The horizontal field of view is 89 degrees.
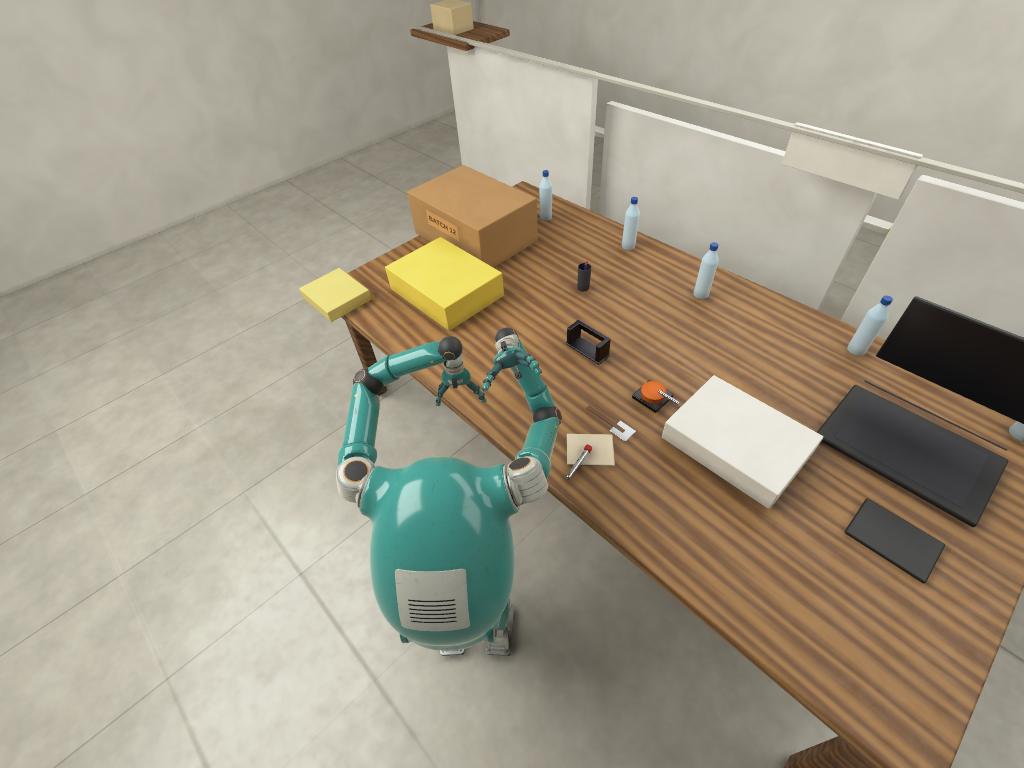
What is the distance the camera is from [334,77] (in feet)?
15.712

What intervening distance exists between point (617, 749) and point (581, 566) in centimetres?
67.0

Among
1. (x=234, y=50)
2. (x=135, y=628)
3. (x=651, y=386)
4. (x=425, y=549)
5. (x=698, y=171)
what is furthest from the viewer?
(x=234, y=50)

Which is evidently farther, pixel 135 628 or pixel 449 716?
pixel 135 628

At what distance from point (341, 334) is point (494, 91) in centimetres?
192.1

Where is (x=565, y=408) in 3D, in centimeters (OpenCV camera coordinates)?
(19.8, 9.1, 192.4)

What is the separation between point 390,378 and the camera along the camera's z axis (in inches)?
62.35

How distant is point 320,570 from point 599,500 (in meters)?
1.417

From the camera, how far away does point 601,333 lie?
204.6 cm

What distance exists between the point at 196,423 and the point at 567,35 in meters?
4.609

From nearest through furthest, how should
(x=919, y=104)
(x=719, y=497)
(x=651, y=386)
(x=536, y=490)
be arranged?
(x=536, y=490) < (x=719, y=497) < (x=651, y=386) < (x=919, y=104)

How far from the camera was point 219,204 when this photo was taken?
15.284ft

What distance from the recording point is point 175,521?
2.557 metres

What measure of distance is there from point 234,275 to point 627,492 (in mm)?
3562

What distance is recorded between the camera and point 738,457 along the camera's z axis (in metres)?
1.637

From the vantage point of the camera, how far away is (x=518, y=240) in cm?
255.9

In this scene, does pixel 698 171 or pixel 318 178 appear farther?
pixel 318 178

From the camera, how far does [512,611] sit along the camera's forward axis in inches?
85.02

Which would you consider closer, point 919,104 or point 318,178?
point 919,104

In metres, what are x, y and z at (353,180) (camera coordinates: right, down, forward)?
(-1.491, -1.914, 4.877)

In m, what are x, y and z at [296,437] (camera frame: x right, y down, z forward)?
(-1.191, 0.296, 2.867)

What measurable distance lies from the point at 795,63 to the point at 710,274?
102.62 inches

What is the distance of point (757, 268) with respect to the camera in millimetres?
2974
